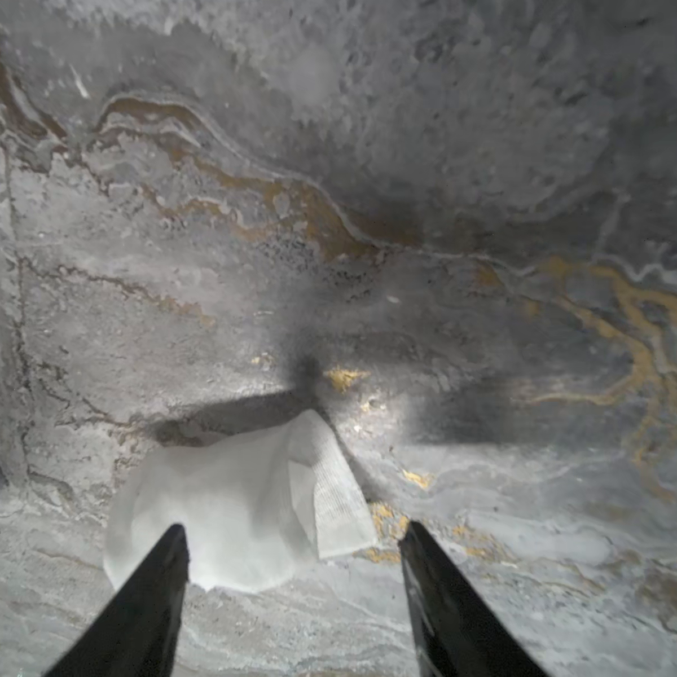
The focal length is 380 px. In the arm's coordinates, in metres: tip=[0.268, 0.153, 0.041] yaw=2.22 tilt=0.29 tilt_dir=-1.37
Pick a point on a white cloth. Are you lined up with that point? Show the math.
White cloth: pixel (264, 497)
Going straight down, the gripper lands at: (300, 547)
Error right in the image: about -0.012 m
Error up in the image: about 0.005 m
Image right, in the arm's axes = (cos(yaw), sin(yaw)) = (cos(2.22), sin(2.22)) = (-0.605, 0.797)
Image up, in the arm's axes = (-sin(yaw), cos(yaw)) = (-0.797, -0.605)
Move = error right * image right + error up * image up = -0.012 * (-0.605, 0.797) + 0.005 * (-0.797, -0.605) = (0.003, -0.013) m
Target = tip + move = (0.268, 0.153) + (0.003, -0.013) = (0.271, 0.140) m
Distance to move = sqrt(0.003^2 + (-0.013)^2) = 0.013 m
Lined up (within 0.02 m)? 0.013 < 0.02, so yes
